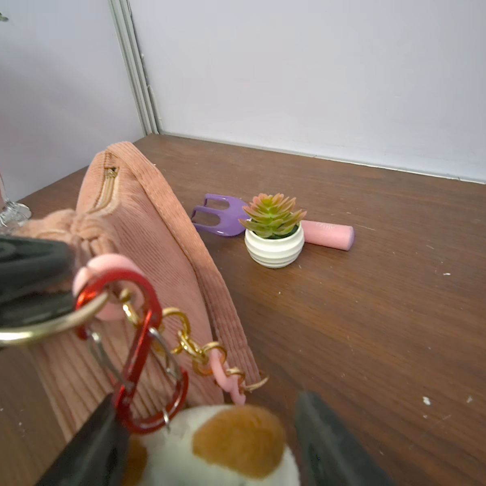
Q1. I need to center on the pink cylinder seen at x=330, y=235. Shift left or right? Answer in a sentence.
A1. The pink cylinder seen at x=330, y=235 lies to the gripper's right.

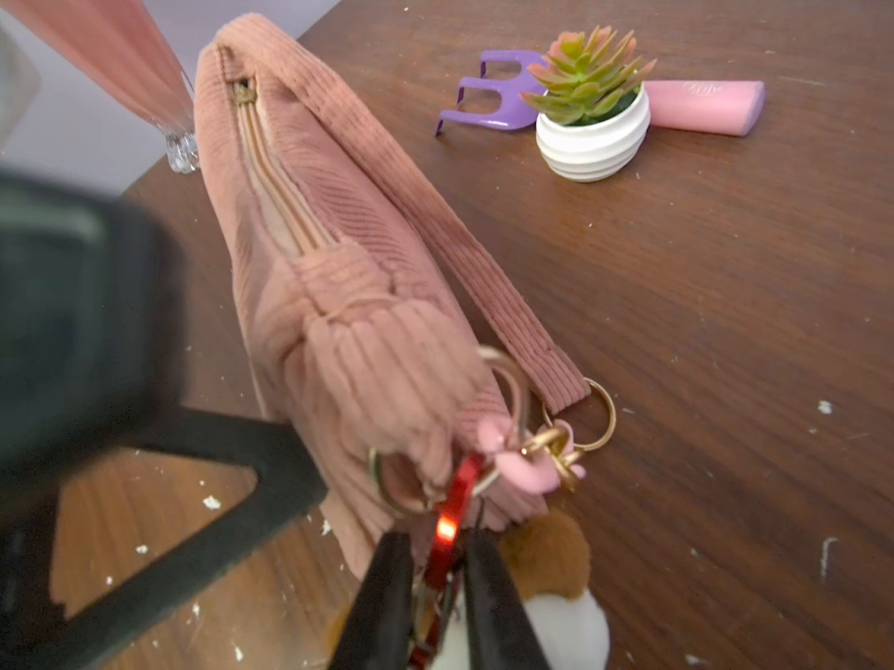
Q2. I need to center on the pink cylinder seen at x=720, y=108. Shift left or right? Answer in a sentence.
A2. The pink cylinder seen at x=720, y=108 lies to the gripper's right.

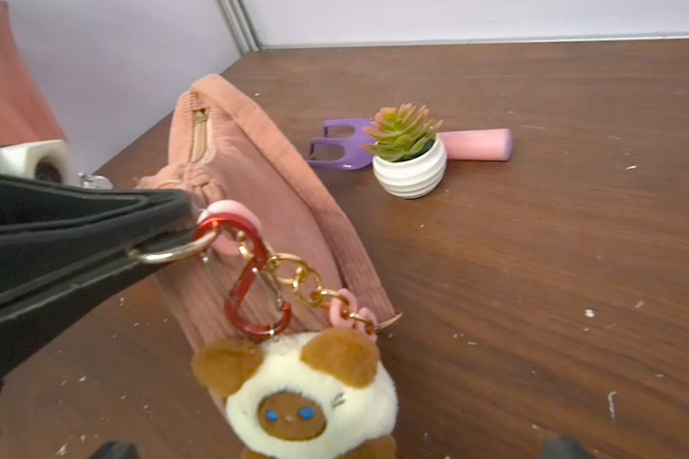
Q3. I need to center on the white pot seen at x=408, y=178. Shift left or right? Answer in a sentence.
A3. The white pot seen at x=408, y=178 lies to the gripper's right.

